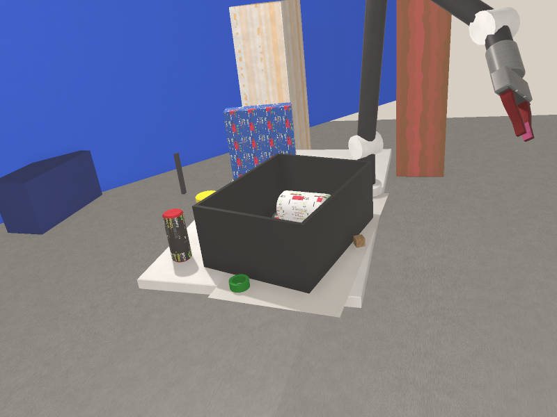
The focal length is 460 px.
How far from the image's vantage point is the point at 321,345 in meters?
2.106

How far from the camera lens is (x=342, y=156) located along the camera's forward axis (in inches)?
72.56

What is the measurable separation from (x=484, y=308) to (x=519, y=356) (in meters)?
0.328

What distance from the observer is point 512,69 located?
968mm

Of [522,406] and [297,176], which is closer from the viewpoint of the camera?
[297,176]

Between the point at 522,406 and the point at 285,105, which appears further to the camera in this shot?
the point at 522,406

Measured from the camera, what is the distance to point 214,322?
2.337m

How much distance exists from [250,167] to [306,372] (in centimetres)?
99.5

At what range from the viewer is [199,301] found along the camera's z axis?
2.514 m

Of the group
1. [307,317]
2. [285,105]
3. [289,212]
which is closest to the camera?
[289,212]

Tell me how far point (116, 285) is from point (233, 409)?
1.254 metres

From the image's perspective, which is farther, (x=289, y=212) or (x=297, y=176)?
(x=297, y=176)

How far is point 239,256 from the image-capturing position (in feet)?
3.581

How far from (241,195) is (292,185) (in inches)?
8.49

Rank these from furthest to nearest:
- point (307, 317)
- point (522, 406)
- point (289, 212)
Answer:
point (307, 317) > point (522, 406) > point (289, 212)

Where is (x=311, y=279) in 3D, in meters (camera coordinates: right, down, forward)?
(0.073, 0.156, 1.024)

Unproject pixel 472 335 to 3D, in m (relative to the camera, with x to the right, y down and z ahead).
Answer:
(0.863, 0.565, 2.064)

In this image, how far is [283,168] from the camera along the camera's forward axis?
1407 mm

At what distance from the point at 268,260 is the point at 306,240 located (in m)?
0.118

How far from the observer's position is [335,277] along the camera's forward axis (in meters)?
1.070

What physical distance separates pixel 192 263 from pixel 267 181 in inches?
13.16

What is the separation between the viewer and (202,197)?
123.4cm

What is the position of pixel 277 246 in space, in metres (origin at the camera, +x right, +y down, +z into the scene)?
(-0.002, 0.083, 1.015)
